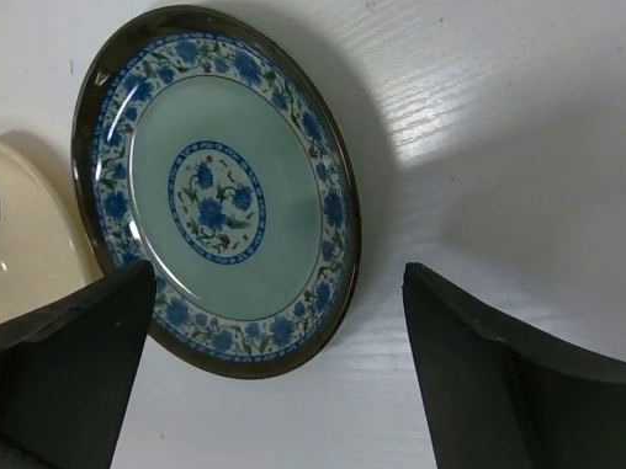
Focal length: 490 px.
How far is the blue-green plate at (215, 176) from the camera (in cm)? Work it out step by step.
Real size ≈ 14.7 cm
Edge pixels: (153, 12), (280, 373)
Apparent size = √((280 − 153)² + (373 − 12)²) = 383 px
Depth = focal length × real size ÷ apparent size = 490 × 14.7 ÷ 383 = 18.8 cm
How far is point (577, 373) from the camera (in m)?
0.07
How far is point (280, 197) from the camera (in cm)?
18.3
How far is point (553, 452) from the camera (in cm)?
6.2
